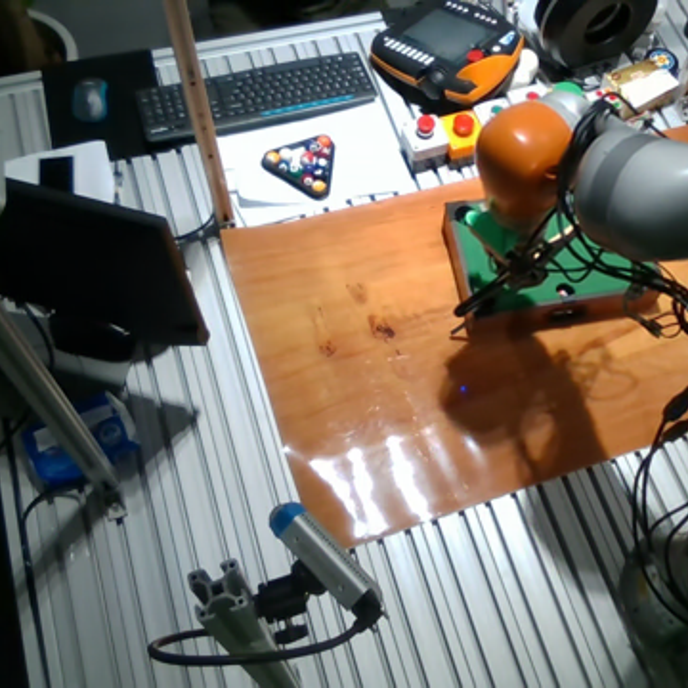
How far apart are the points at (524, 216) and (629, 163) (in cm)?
24.9
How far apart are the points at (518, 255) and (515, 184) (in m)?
0.253
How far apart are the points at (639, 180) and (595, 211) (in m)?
0.063
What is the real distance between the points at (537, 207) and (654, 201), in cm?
23.8
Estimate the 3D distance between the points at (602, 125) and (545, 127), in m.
0.069
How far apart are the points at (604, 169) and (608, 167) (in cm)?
0.5
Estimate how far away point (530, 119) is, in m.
1.029
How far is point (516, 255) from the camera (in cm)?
128.3
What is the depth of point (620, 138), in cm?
93.8
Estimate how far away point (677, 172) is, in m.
0.876
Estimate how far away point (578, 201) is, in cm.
95.3
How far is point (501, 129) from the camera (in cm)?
102.4
